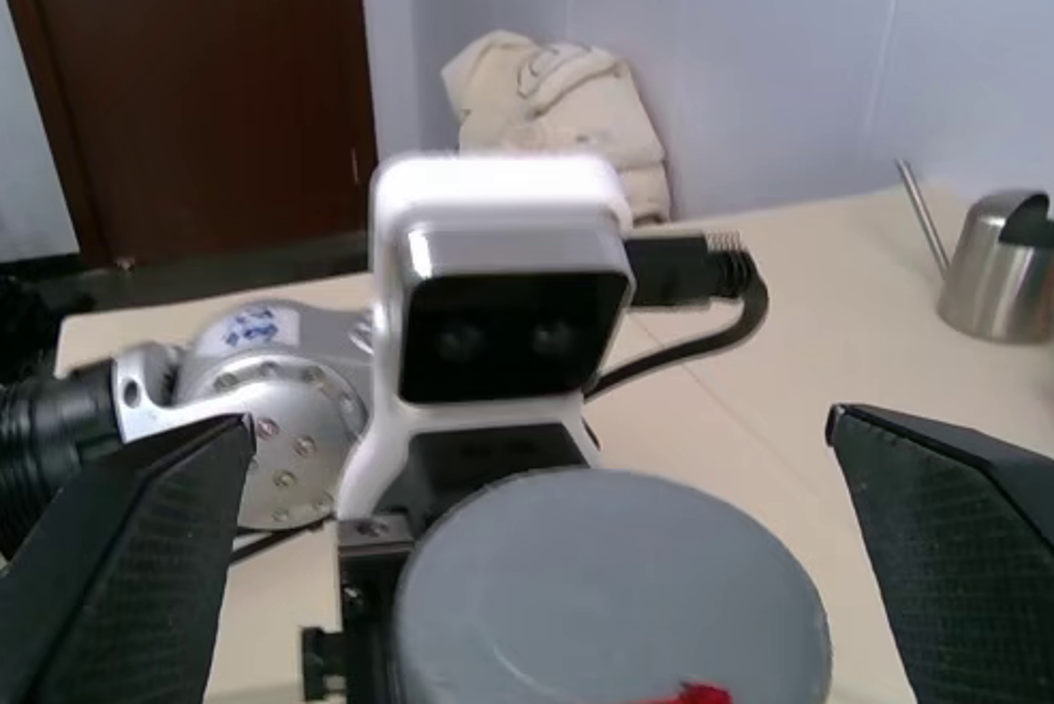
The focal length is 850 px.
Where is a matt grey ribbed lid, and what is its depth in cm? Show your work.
Position in the image: (576, 589)
Edge pixels: (400, 657), (830, 657)
Span in pixels = 830 − 400 = 430 px
Real span ≈ 4.0 cm
Depth = focal length × real span ÷ span in pixels = 850 × 4.0 ÷ 430 = 7.9 cm
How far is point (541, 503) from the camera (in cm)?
9.5
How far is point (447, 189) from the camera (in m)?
0.140
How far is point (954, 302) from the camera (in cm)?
59.0
